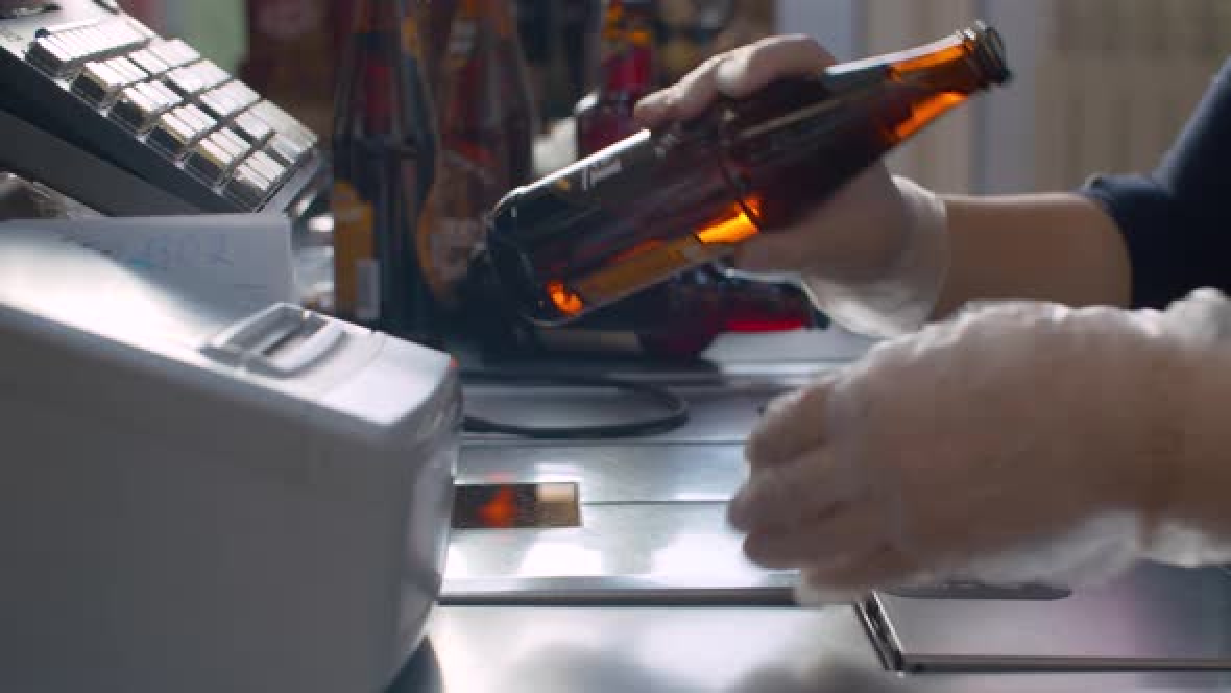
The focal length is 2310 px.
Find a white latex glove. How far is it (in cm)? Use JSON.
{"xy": [846, 228], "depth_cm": 108.0}
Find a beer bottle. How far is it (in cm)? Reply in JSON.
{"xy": [718, 178], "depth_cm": 94.1}
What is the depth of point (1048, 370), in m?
0.771
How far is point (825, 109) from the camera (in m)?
0.965
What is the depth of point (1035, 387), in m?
0.767
